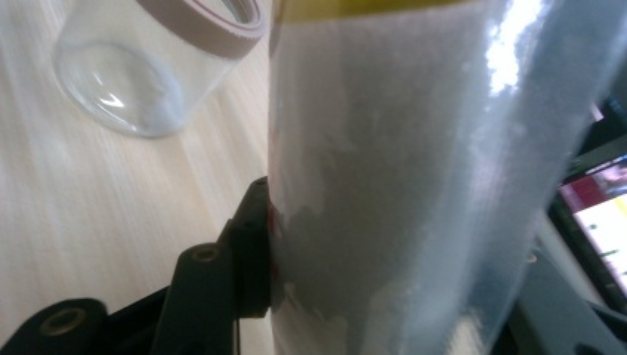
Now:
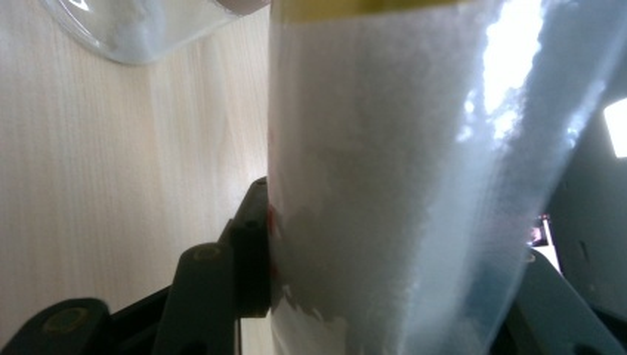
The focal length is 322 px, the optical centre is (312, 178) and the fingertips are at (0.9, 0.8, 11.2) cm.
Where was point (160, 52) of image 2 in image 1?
[183, 116]
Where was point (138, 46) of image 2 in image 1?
[164, 118]
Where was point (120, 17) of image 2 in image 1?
[145, 100]
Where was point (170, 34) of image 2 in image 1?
[188, 98]
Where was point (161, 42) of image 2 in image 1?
[182, 107]
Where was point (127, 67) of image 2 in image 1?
[161, 139]
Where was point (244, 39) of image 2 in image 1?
[255, 80]
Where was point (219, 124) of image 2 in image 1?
[253, 164]
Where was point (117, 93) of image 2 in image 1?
[159, 163]
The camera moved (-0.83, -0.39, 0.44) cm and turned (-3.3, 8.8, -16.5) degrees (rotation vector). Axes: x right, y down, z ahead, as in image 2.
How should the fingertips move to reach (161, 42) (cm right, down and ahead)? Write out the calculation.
Match in image 1: (182, 107)
Lens distortion: small
Without the rotation = (182, 107) rotated by (3.3, -8.8, 16.5) degrees = (149, 37)
Parallax in x = 149 − 161 = -12 px
Pixels from centre = 149 − 312 = -163 px
Depth = (focal length × move right − pixels from centre × move ahead) / parallax = (322 × (-0.83) − (-163) × 0.44) / (-12) = (-267.26 − (-71.72)) / (-12) = -195.54 / (-12) = 16.3 cm
Right of the camera = (x − centre x) × depth / focal length = (161 − 312) × 16.3 / 322 = -7.6 cm
Down from the camera = (y − centre y) × depth / focal length = (42 − 178) × 16.3 / 322 = -6.9 cm
From the fingertips = (right, down, depth) − fingertips = (-7.6, -6.9, 16.3) − (0.9, 0.8, 11.2) = (-8.5, -7.7, 5.1) cm
Would closing now pinch that exact spot? no
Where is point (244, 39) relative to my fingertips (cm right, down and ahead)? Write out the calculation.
Match in image 1: (255, 80)
Lens distortion: small
Without the rotation = (255, 80) rotated by (3.3, -8.8, 16.5) degrees = (236, 36)
Parallax in x = 236 − 244 = -8 px, too small to triangulate
Depth by eye ≈ 29.9 cm
Right of the camera ≈ -6.3 cm
Down from the camera ≈ -13.1 cm
From the fingertips = (right, down, depth) − fingertips = (-6.3, -13.1, 29.9) − (0.9, 0.8, 11.2) = (-7.2, -13.9, 18.7) cm
Would closing now pinch that exact spot? no
